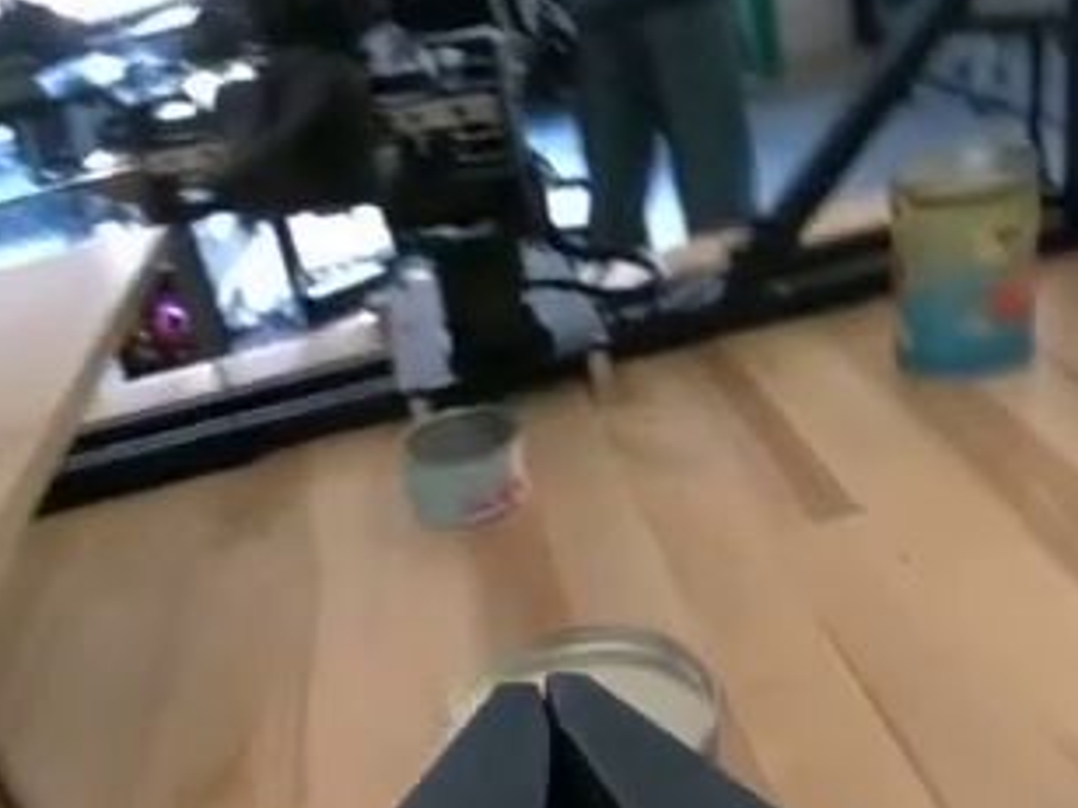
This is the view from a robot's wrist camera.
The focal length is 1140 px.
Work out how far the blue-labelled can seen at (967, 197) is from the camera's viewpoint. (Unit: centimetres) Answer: ~51.3 cm
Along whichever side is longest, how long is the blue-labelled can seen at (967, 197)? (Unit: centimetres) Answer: ~10.5 cm
